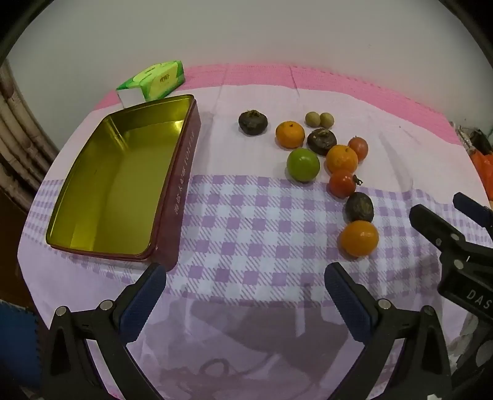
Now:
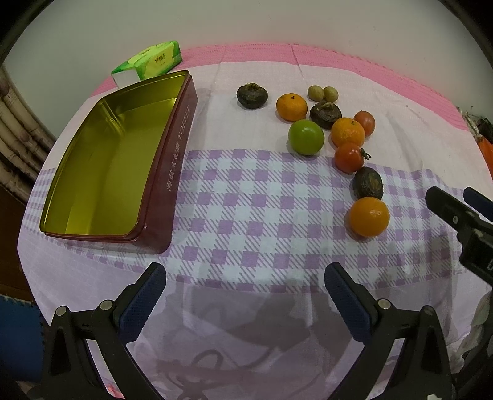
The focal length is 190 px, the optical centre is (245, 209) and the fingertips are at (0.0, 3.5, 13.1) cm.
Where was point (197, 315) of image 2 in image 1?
[201, 328]
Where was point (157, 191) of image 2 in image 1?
[166, 214]
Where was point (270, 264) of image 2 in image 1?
[269, 282]
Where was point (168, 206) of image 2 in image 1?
[174, 227]
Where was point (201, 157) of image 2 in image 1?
[205, 181]
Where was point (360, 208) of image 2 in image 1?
[351, 231]
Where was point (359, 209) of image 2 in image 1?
[350, 231]
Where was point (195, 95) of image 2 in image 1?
[198, 120]
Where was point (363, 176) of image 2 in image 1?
[355, 200]
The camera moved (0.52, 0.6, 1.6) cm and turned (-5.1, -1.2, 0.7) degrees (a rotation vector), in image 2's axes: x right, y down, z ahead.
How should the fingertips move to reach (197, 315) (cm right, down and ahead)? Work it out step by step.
Same point in image 1: (201, 328)
Lens distortion: large, but it has little effect on this depth
Corrected for the turn = (201, 328) rotated by (5.1, 1.2, -0.7) degrees = (209, 306)
Shift in x = 209 − 197 = 12 px
Pixels from centre = 209 − 245 = -36 px
Depth = (focal length × move right − pixels from centre × move ahead) / shift = (190 × 0.52 − (-36) × 1.6) / 12 = (98.8 − (-57.6)) / 12 = 156.4 / 12 = 13.0 cm
Right of the camera ≈ -3.8 cm
Down from the camera ≈ 8.3 cm
From the fingertips = (right, down, depth) − fingertips = (-3.8, 8.3, 13.0) − (0.0, 3.5, 13.1) = (-3.8, 4.8, -0.1) cm
Between the fingers? no
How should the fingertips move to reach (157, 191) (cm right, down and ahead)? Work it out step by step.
Same point in image 1: (166, 214)
Lens distortion: too large to triangulate
Depth by eye ≈ 13.9 cm
Right of the camera ≈ -6.9 cm
Down from the camera ≈ -1.4 cm
From the fingertips = (right, down, depth) − fingertips = (-6.9, -1.4, 13.9) − (0.0, 3.5, 13.1) = (-6.9, -4.9, 0.8) cm
Between the fingers? no
